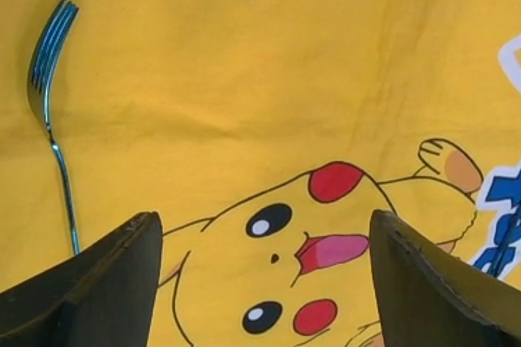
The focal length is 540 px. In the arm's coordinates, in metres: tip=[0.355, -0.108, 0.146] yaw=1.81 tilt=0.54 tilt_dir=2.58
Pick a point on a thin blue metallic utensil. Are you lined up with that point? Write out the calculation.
Thin blue metallic utensil: at (50, 45)
Going straight down, the gripper lands at: (158, 72)
Offset right in the picture ≈ -0.045 m
Offset up in the picture ≈ 0.021 m
Picture right, in the arm's axes = (cos(yaw), sin(yaw)) = (cos(1.81), sin(1.81)) = (-0.237, 0.972)
Picture up, in the arm's axes = (-sin(yaw), cos(yaw)) = (-0.972, -0.237)
Move = offset right × picture right + offset up × picture up = -0.045 × (-0.237, 0.972) + 0.021 × (-0.972, -0.237) = (-0.010, -0.049) m
Target = tip + move = (0.355, -0.108) + (-0.010, -0.049) = (0.345, -0.157) m
Distance to move = √((-0.010)² + (-0.049)²) = 0.050 m
Lined up (within 0.02 m)? 0.050 ≥ 0.02, so no
